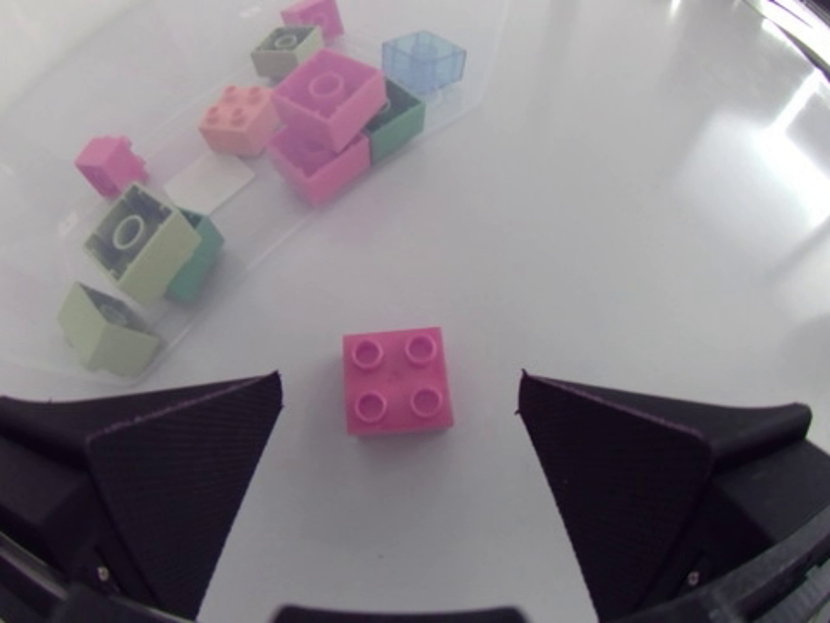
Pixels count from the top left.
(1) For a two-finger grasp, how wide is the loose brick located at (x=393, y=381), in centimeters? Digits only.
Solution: 3.1
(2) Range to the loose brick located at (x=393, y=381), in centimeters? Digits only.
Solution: 11.4
